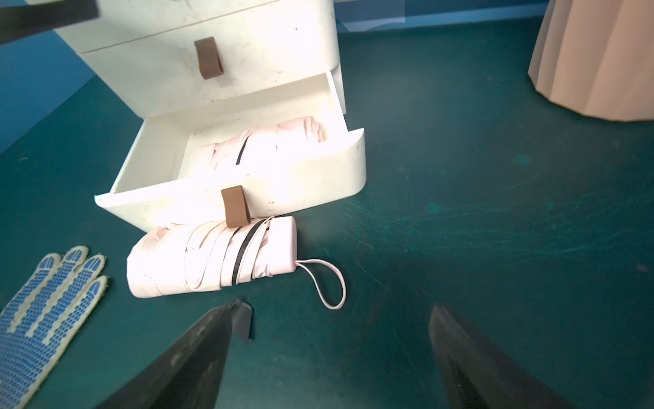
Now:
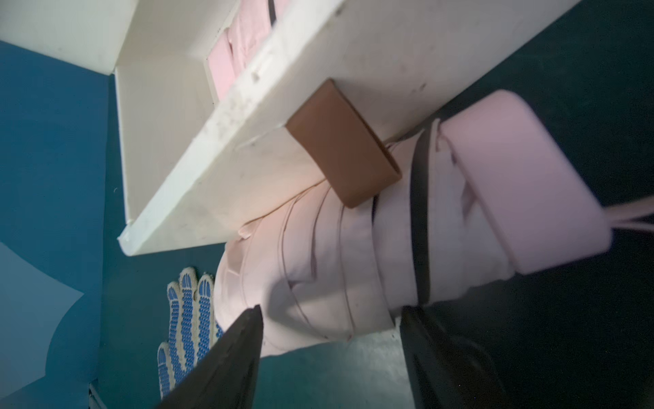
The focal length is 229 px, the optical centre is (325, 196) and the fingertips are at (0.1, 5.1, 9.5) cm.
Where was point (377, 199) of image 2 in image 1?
[238, 229]
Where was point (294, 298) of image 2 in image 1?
[184, 257]
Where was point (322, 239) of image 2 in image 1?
[210, 236]
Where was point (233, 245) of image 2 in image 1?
[161, 229]
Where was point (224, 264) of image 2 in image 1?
[152, 234]
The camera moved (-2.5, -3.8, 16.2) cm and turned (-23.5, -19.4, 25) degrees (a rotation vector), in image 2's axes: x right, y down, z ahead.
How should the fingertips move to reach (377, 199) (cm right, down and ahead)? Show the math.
In image 1: (238, 229)
Lens distortion: small
With the camera's turn undone = (238, 229) rotated by (23.5, 19.4, -25) degrees = (319, 152)
Disparity in x = 319 - 377 = -58 px
Pixels from centre = 319 - 325 = -6 px
Depth = (focal length * move right - pixels from centre * move ahead) / disparity = (229 * (-2.5) - (-6) * 16.2) / (-58) = (-572.5 - (-97.2)) / (-58) = -475.3 / (-58) = 8.2 cm
Right of the camera = (x - centre x) * depth / focal length = (377 - 325) * 8.2 / 229 = 1.9 cm
Down from the camera = (y - centre y) * depth / focal length = (199 - 196) * 8.2 / 229 = 0.1 cm
Offset = (right, down, depth) - fingertips = (1.9, 0.1, 8.2) - (0.1, 5.1, 9.5) = (1.8, -5.0, -1.3) cm
Would the fingertips close on that exact spot? no
